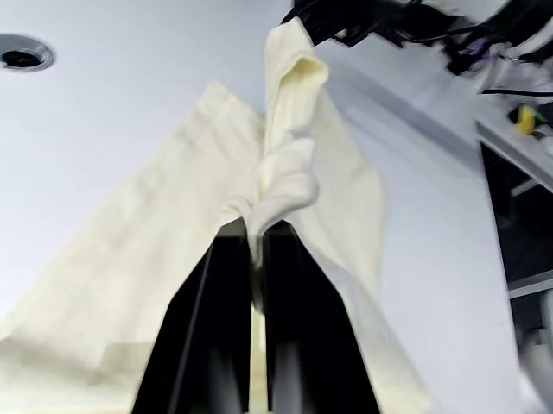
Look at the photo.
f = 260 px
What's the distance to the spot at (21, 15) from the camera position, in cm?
26.6 cm
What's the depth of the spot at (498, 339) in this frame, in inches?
10.4 in
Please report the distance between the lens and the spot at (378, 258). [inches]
10.1 in
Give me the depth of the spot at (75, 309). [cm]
14.2 cm
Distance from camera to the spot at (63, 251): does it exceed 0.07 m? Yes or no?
Yes
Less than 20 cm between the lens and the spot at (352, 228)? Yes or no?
No
